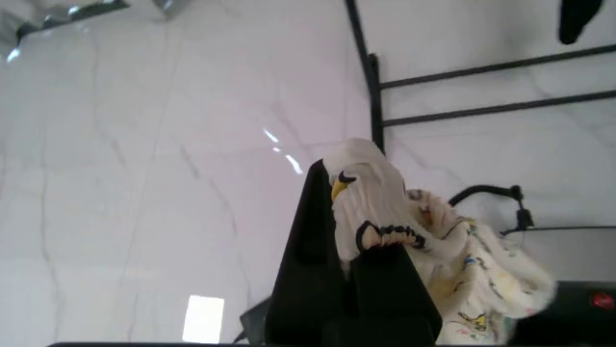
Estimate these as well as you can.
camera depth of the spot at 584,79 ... 86.8 cm
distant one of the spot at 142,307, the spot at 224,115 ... The spot at 224,115
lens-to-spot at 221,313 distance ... 96.8 cm
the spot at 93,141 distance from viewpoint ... 141.8 cm
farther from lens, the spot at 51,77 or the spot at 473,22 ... The spot at 51,77
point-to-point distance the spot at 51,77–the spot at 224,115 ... 121.2 cm
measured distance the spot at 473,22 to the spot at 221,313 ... 124.3 cm
